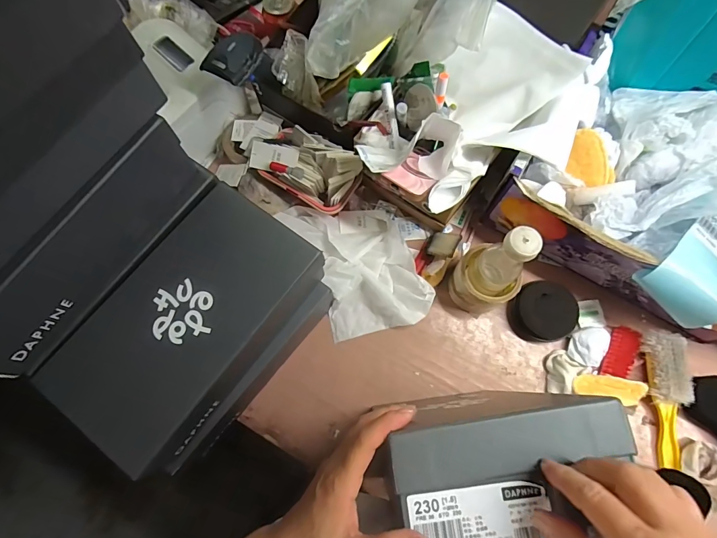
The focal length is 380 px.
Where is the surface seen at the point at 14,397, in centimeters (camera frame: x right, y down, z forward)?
(-104.4, 39.0, 116.7)

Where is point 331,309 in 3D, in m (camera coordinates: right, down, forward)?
(-0.042, 0.064, 0.611)

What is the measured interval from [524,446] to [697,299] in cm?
36.4

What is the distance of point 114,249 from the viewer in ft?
1.41

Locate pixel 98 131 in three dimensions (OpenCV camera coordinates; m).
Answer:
(-0.235, -0.125, 0.347)

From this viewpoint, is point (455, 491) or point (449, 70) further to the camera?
point (449, 70)

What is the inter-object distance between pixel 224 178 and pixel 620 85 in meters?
0.67

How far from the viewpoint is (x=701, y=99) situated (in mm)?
540

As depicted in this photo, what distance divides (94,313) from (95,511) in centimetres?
100.7

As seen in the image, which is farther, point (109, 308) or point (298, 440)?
point (298, 440)

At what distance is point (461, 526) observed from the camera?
271 millimetres

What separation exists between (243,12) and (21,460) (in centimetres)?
151.1

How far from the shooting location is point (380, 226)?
64.1 cm

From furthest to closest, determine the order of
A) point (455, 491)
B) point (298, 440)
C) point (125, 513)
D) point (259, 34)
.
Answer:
point (125, 513) > point (259, 34) > point (298, 440) > point (455, 491)

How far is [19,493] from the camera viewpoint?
1.27 meters

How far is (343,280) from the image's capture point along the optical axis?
0.58 metres

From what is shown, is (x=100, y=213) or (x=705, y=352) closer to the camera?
(x=100, y=213)

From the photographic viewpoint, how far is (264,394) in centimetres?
57.9

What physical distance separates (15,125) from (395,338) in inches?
19.47

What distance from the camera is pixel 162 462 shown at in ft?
1.41

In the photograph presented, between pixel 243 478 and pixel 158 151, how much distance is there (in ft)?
3.77

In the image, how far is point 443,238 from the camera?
61.8cm

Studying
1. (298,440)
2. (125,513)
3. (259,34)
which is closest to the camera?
(298,440)
